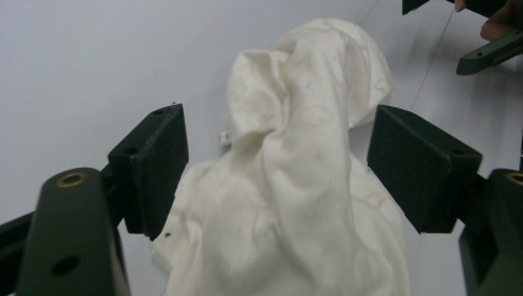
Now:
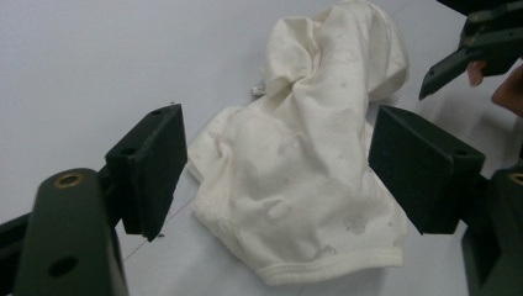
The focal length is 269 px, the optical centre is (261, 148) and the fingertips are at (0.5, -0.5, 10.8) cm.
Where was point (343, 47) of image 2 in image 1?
[314, 103]
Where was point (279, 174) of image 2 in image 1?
[255, 272]
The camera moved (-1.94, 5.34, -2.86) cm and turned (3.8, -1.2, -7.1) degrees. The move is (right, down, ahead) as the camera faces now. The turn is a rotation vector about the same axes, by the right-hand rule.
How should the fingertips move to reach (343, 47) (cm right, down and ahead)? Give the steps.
Match in image 1: (314, 103)
Lens distortion: small
Corrected for the turn = (314, 103) rotated by (-3.8, 1.2, 7.1) degrees = (323, 128)
Parallax in y = 128 - 47 = 81 px
Pixels from centre = 128 - 148 = -20 px
Depth = (focal length * move down - pixels from centre * move ahead) / parallax = (269 * 5.34 - (-20) * (-2.86)) / 81 = (1436.46 - 57.2) / 81 = 1379.26 / 81 = 17.0 cm
Right of the camera = (x - centre x) * depth / focal length = (343 - 261) * 17.0 / 269 = 5.2 cm
Down from the camera = (y - centre y) * depth / focal length = (47 - 148) * 17.0 / 269 = -6.4 cm
Offset = (right, down, depth) - fingertips = (5.2, -6.4, 17.0) - (0.5, -0.5, 10.8) = (4.7, -5.9, 6.2) cm
Would the fingertips close on that exact spot? no
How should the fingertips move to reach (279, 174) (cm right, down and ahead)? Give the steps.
Match in image 1: (255, 272)
Lens distortion: small
Corrected for the turn = (255, 272) rotated by (-3.8, 1.2, 7.1) degrees = (244, 293)
Parallax in y = 293 - 174 = 119 px
Pixels from centre = 293 - 148 = 145 px
Depth = (focal length * move down - pixels from centre * move ahead) / parallax = (269 * 5.34 - 145 * (-2.86)) / 119 = (1436.46 - (-414.7)) / 119 = 1851.16 / 119 = 15.6 cm
Right of the camera = (x - centre x) * depth / focal length = (279 - 261) * 15.6 / 269 = 1.0 cm
Down from the camera = (y - centre y) * depth / focal length = (174 - 148) * 15.6 / 269 = 1.5 cm
Offset = (right, down, depth) - fingertips = (1.0, 1.5, 15.6) - (0.5, -0.5, 10.8) = (0.5, 2.0, 4.8) cm
Would the fingertips close on that exact spot? no
